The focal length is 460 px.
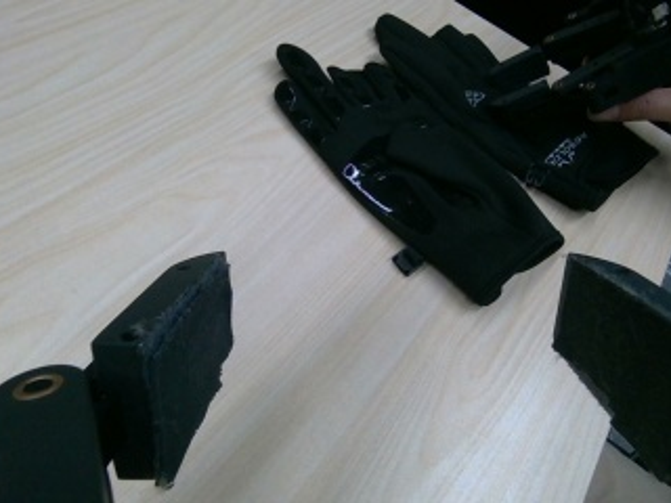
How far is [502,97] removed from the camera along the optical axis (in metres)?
0.31

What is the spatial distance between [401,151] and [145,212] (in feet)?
0.49

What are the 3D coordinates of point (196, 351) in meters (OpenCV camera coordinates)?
(-0.025, 0.018, 0.082)

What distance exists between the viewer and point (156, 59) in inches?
11.91

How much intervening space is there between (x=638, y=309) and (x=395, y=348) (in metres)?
0.16

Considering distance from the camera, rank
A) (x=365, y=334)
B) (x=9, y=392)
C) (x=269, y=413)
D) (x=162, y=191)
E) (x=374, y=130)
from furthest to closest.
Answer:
(x=374, y=130) > (x=162, y=191) > (x=365, y=334) > (x=269, y=413) > (x=9, y=392)

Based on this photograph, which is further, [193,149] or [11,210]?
[193,149]

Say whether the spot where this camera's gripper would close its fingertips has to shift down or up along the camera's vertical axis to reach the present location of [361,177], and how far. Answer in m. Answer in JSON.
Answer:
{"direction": "up", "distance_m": 0.052}

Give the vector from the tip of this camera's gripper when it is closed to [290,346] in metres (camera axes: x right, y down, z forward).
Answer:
(-0.036, 0.038, 0.103)

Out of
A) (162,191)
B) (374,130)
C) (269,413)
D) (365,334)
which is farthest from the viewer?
(374,130)

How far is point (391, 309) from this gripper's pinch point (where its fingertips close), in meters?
0.13

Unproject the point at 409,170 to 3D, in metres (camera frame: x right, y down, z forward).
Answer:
(0.046, -0.049, 0.277)

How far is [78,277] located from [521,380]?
221 mm

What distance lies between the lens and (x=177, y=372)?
75mm

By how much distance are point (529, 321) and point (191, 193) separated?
0.653 feet

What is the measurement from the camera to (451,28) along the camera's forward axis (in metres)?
0.36

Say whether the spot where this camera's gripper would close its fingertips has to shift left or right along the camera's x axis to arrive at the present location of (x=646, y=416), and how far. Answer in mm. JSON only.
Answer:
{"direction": "right", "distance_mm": 37}

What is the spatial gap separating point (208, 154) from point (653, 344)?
0.805 feet

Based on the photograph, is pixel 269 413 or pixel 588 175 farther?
pixel 588 175

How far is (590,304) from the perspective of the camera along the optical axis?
86 millimetres

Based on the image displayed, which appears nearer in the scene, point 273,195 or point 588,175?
point 273,195

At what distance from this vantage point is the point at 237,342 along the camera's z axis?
0.21 m

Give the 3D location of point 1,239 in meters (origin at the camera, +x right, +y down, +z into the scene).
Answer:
(-0.157, -0.005, 0.219)

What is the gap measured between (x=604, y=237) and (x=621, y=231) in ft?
0.06

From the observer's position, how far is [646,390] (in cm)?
7.2

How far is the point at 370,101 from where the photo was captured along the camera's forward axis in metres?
0.30

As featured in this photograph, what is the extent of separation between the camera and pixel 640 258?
0.948 feet
